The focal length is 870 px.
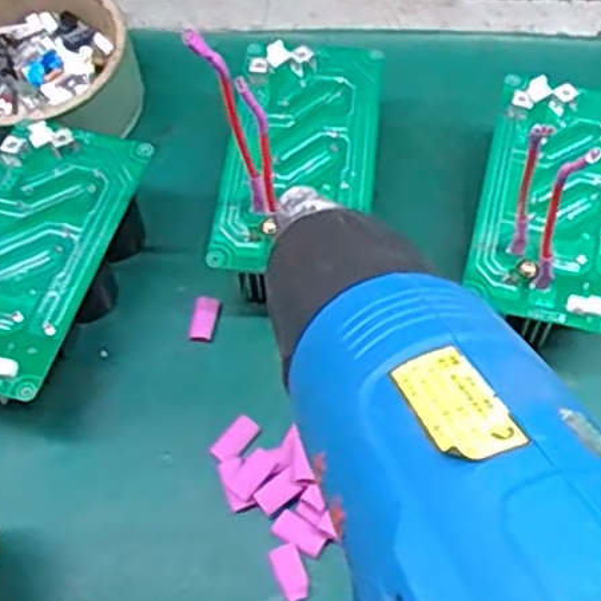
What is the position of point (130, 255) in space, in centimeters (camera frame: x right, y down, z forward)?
(-9.8, -2.6, 50.3)

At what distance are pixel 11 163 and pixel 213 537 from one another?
22.3 cm

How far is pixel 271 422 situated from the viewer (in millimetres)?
443

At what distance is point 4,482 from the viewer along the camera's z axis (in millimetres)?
440

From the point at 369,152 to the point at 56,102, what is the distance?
19.7cm

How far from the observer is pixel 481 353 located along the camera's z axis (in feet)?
0.719

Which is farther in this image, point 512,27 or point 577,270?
point 512,27

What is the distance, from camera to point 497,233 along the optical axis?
437mm

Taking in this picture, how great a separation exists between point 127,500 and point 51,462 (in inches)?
1.76

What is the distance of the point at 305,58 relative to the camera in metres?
0.496

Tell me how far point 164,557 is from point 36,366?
10.8 centimetres

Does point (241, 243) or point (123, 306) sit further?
point (123, 306)

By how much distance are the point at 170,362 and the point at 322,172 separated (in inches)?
5.11

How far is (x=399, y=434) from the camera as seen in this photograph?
203 mm

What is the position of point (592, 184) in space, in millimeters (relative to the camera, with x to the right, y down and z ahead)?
(154, -61, 448)

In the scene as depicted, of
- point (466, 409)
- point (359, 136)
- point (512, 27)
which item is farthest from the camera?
point (512, 27)

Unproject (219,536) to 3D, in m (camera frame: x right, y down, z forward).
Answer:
(-0.038, 0.111, 0.419)

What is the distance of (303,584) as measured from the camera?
404mm

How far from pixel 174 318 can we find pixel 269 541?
13.2cm

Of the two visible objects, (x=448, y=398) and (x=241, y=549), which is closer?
(x=448, y=398)

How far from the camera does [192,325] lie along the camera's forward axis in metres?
0.470

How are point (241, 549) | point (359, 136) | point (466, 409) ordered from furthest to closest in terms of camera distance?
point (359, 136)
point (241, 549)
point (466, 409)

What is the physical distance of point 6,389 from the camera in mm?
406
